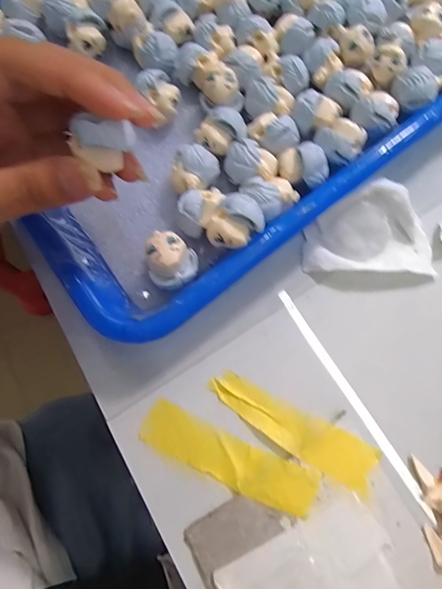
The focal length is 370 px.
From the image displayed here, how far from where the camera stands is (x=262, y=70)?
0.644 ft

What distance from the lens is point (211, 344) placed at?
19.4 centimetres

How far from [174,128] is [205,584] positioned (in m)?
0.226

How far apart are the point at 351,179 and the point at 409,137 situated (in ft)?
0.143

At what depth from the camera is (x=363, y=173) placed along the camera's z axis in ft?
0.583

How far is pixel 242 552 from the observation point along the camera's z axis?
0.563 feet

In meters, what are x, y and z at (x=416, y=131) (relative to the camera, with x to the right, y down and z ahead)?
(0.107, -0.089, 0.181)

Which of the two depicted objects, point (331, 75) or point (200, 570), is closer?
point (200, 570)

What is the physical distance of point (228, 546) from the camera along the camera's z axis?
173 millimetres

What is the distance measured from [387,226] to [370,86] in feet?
0.271

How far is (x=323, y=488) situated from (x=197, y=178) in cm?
15.8

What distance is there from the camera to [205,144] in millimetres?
194

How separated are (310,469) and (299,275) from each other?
93mm

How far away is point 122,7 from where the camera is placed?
20.0 centimetres

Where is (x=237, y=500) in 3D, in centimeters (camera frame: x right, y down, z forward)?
(0.9, 9.1, 17.7)

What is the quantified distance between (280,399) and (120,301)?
0.092 meters

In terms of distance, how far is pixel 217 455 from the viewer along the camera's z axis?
184mm

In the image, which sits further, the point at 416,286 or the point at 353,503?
the point at 416,286

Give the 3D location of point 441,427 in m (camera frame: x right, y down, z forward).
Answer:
(0.109, 0.064, 0.179)

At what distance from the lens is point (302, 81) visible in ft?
0.638
